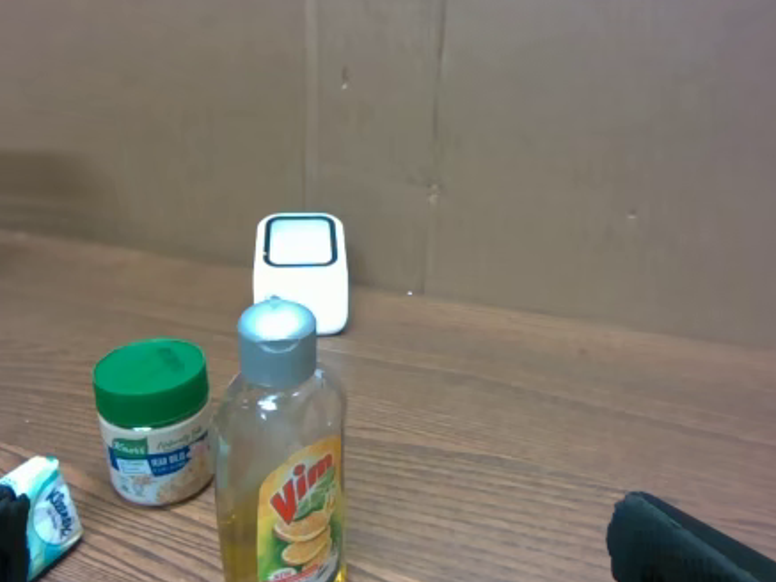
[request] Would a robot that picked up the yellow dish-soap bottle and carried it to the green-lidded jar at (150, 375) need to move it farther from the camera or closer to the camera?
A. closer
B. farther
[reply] B.
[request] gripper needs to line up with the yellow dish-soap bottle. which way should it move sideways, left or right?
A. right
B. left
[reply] B.
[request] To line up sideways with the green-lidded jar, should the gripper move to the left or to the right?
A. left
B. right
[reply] A.
